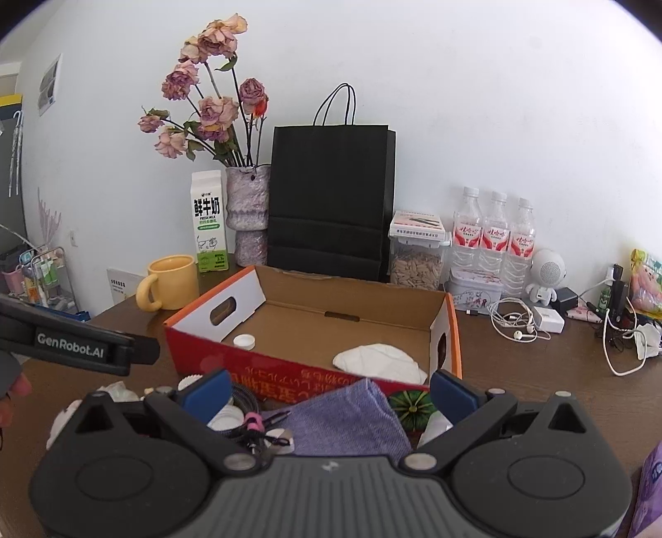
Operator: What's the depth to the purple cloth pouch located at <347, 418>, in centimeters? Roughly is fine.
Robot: 27 cm
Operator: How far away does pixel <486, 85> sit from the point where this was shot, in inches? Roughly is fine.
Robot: 19 in
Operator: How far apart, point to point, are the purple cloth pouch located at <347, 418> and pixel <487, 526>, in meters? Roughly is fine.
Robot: 0.24 m
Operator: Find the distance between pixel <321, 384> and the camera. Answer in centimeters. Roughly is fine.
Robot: 28 cm
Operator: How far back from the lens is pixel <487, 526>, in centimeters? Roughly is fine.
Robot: 4 cm
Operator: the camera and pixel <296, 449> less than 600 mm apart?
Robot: yes
